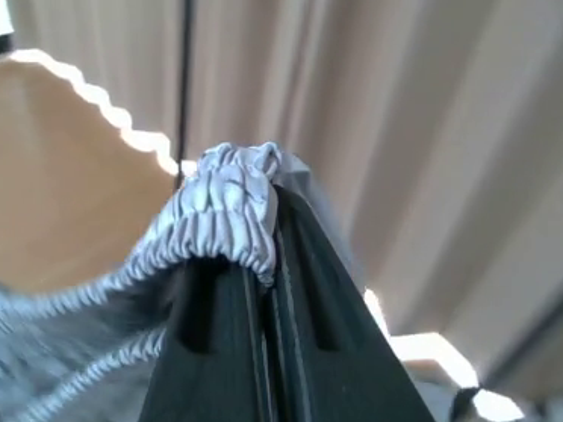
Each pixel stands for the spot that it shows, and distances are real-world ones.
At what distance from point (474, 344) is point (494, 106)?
0.52m

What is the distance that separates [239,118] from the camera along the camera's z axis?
110.9 cm

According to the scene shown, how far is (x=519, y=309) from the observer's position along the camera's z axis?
95.7 centimetres

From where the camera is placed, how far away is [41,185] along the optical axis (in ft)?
4.27

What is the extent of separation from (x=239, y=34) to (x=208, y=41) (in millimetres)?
104

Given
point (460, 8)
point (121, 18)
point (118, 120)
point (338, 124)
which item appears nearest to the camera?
point (460, 8)

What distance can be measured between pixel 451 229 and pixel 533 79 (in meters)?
0.31

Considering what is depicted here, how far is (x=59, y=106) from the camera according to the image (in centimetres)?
154.6

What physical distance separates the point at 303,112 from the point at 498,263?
0.45m

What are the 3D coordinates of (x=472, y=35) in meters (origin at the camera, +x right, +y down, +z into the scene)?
(0.266, -0.247, 0.736)

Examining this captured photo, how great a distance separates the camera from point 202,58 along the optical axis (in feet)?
3.55

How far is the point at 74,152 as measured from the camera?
140.5cm

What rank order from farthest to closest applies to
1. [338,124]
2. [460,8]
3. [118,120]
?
[118,120] > [338,124] > [460,8]

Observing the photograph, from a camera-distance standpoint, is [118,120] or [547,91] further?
[118,120]

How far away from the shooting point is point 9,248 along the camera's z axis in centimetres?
114.3

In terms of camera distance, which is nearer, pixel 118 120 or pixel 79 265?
pixel 79 265

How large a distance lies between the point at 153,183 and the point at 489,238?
33.40 inches

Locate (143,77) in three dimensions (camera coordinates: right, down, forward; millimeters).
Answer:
(-367, -355, 1288)

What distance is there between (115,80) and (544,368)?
4.060 ft

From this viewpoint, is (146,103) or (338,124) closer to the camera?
(338,124)

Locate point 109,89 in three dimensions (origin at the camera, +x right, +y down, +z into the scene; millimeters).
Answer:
(-507, -360, 1423)

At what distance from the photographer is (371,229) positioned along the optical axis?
1.06m

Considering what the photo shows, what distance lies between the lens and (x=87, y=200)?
50.45 inches
